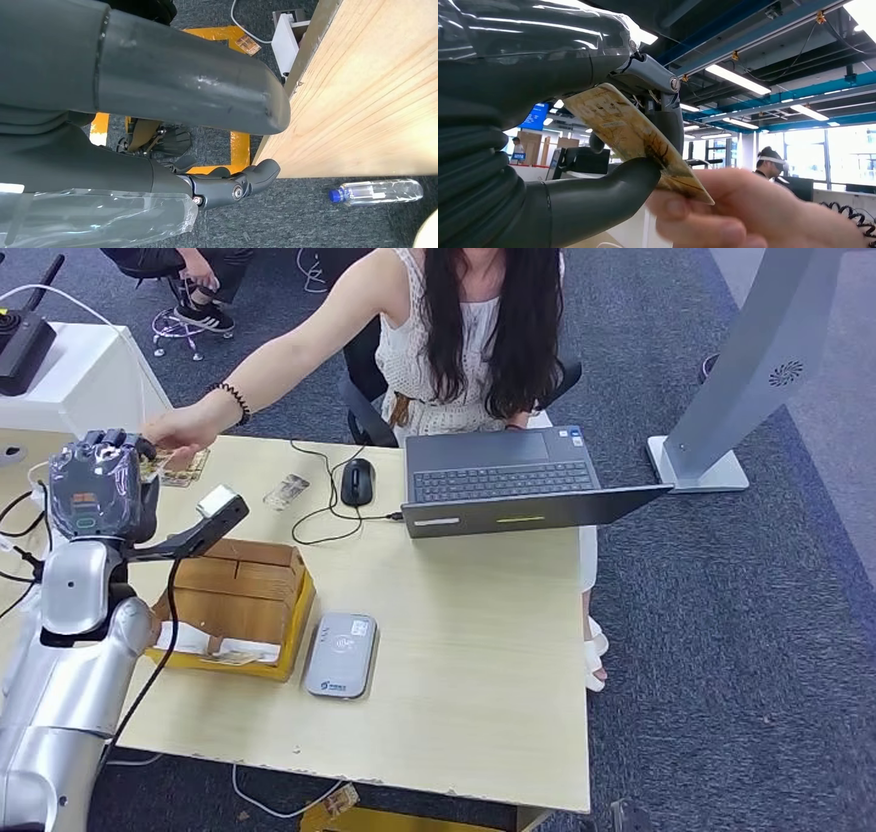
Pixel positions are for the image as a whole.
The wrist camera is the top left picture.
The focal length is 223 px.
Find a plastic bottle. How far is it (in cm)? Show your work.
Position in the image: (377, 191)
Opposite edges: (328, 195), (422, 189)
Size in the image = sqrt((422 - 328)**2 + (195 - 189)**2) = 94 px
Actual size ~ 22.3 cm
Distance from the camera = focal length * actual size / size in the image = 223 * 22.3 / 94 = 52.9 cm
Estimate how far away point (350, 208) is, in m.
0.579
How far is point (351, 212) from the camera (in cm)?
57.7
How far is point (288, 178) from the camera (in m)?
0.610
